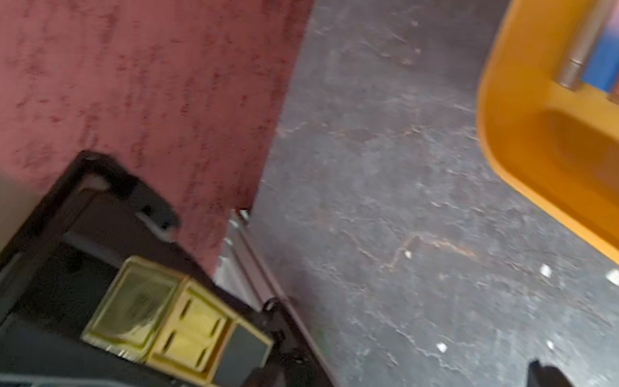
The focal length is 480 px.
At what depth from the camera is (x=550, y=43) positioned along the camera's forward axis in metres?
0.293

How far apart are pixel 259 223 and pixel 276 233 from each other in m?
0.057

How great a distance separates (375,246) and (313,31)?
308mm

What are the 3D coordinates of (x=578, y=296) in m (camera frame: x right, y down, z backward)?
(0.174, 0.062, -0.298)

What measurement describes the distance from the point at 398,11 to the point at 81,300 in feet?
1.292

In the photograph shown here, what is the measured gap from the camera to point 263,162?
0.810m

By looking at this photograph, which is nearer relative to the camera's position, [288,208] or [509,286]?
[509,286]

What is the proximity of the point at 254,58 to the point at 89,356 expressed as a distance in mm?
588

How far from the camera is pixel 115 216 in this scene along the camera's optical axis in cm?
22.0

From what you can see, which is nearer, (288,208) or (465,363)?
(465,363)

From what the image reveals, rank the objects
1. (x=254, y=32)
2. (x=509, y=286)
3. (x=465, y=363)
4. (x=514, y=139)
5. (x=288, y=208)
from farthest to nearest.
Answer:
(x=254, y=32) → (x=288, y=208) → (x=465, y=363) → (x=509, y=286) → (x=514, y=139)

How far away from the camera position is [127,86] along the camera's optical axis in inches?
26.89

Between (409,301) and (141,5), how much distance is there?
482 millimetres

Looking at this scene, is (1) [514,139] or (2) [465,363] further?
(2) [465,363]

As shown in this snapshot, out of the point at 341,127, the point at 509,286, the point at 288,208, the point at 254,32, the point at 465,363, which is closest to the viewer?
the point at 509,286

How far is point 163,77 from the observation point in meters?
0.695

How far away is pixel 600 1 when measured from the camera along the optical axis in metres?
0.269

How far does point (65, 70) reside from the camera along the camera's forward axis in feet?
2.127

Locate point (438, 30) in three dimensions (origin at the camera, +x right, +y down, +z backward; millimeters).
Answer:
(123, -145, -434)

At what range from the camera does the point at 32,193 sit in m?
0.238

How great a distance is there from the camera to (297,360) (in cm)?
57.3

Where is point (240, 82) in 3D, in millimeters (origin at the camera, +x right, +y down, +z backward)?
(-97, -158, -738)
